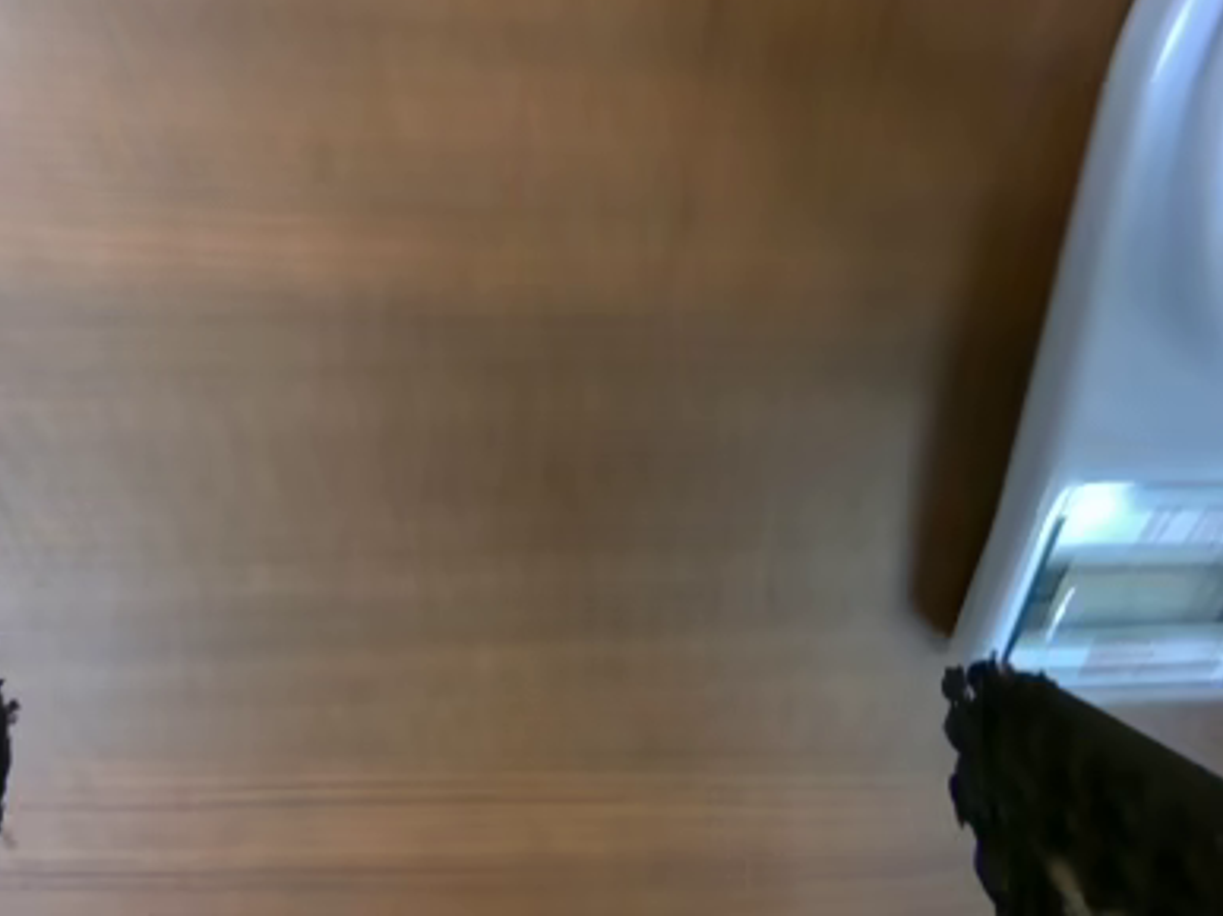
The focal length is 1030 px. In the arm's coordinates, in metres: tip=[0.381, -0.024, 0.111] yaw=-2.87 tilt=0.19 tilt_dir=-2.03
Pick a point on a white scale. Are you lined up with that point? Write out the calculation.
White scale: at (1202, 570)
Where the gripper would land: (426, 328)
Error right in the image ≈ 0.179 m
Error up in the image ≈ -0.058 m
Image right, in the arm's axes = (cos(yaw), sin(yaw)) = (cos(-2.87), sin(-2.87)) = (-0.963, -0.268)
Image up, in the arm's axes = (-sin(yaw), cos(yaw)) = (0.268, -0.963)
Move = error right × image right + error up × image up = 0.179 × (-0.963, -0.268) + (-0.058) × (0.268, -0.963) = (-0.188, 0.008) m
Target = tip + move = (0.381, -0.024) + (-0.188, 0.008) = (0.193, -0.016) m
Distance to move = √((-0.188)² + 0.008²) = 0.188 m
Lined up (within 0.02 m)? 0.188 ≥ 0.02, so no
